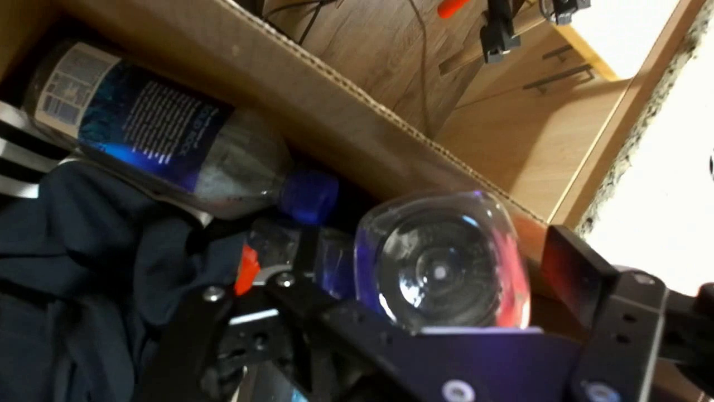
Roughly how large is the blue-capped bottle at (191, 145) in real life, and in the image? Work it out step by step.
Real span ≈ 17.8 cm
Opposite edges: (31, 81), (334, 202)
Span in the image = √((334 - 31)² + (202 - 81)²) = 326 px
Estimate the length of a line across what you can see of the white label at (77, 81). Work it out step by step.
Real span ≈ 4.9 cm
Opposite edges: (52, 127), (96, 48)
Span in the image = √((96 - 52)² + (127 - 48)²) = 90 px
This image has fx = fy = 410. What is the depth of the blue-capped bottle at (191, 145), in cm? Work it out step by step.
Depth = focal length × real span / span in the image = 410 × 17.8 / 326 = 22.4 cm
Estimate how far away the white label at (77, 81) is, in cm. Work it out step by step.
Depth = focal length × real span / span in the image = 410 × 4.9 / 90 = 22.3 cm
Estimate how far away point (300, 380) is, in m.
0.107
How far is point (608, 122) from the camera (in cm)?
64.7
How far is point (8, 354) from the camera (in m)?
0.262
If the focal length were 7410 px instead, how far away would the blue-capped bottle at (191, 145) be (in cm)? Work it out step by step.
Depth = focal length × real span / span in the image = 7410 × 17.8 / 326 = 404.6 cm
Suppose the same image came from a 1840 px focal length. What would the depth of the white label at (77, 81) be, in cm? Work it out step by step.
Depth = focal length × real span / span in the image = 1840 × 4.9 / 90 = 100.2 cm
